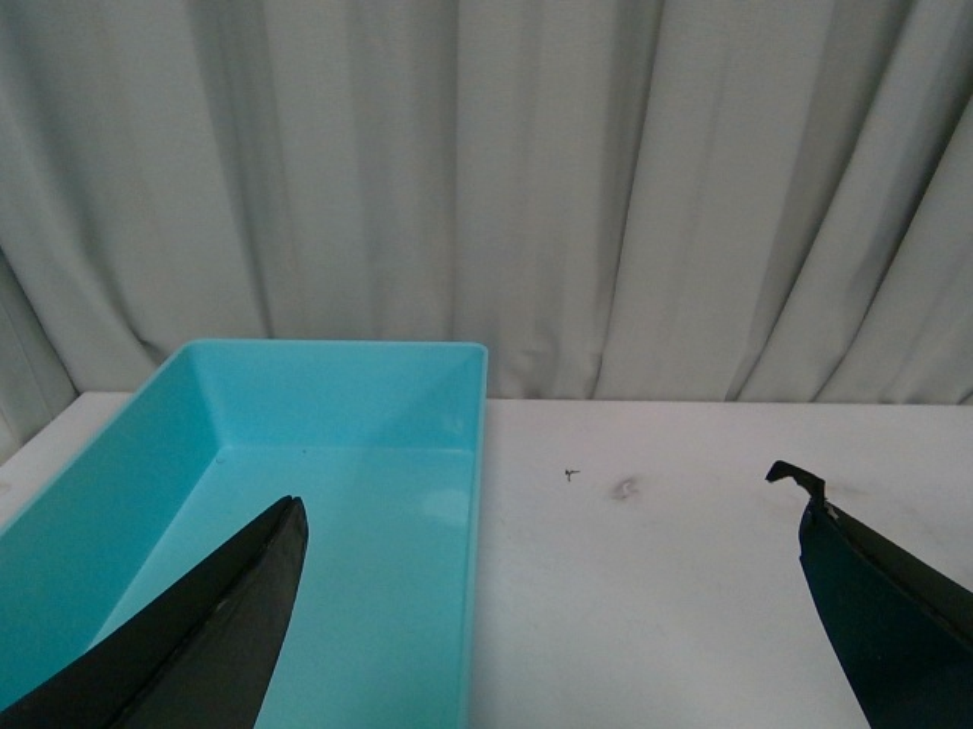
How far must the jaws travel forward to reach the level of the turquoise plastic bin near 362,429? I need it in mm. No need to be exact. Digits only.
342
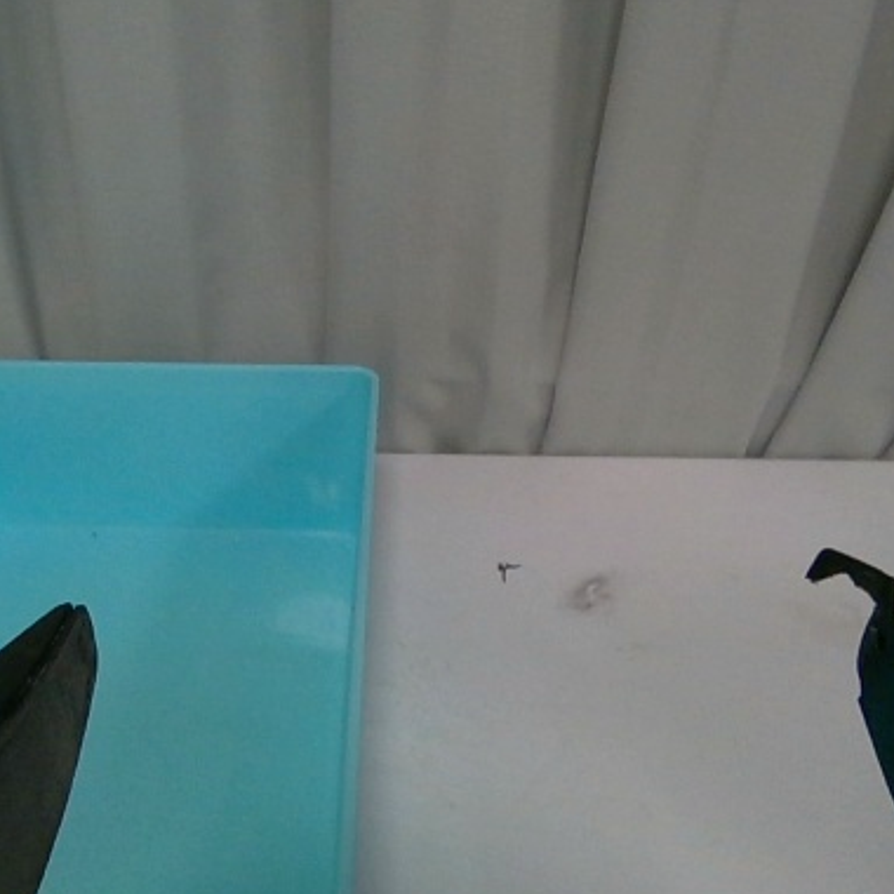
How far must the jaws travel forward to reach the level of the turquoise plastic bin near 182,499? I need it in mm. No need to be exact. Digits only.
343
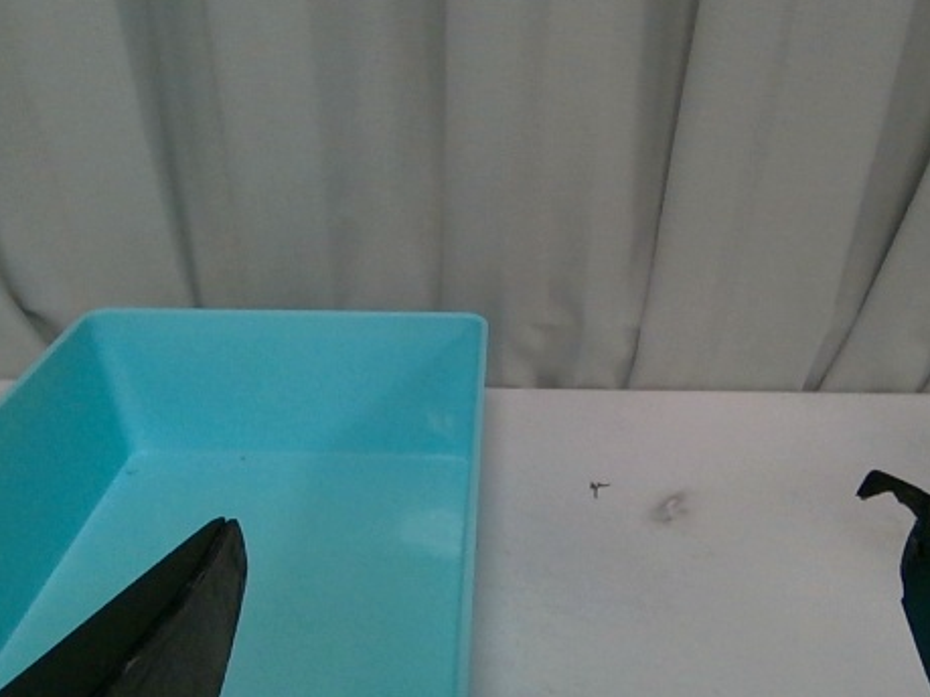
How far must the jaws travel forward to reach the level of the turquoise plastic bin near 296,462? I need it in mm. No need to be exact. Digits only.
334
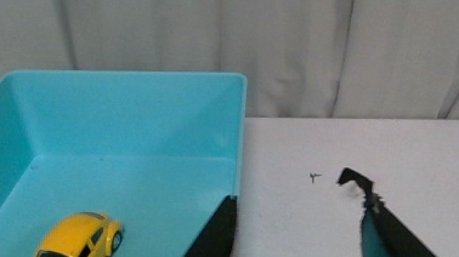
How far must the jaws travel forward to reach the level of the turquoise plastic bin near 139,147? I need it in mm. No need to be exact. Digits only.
344
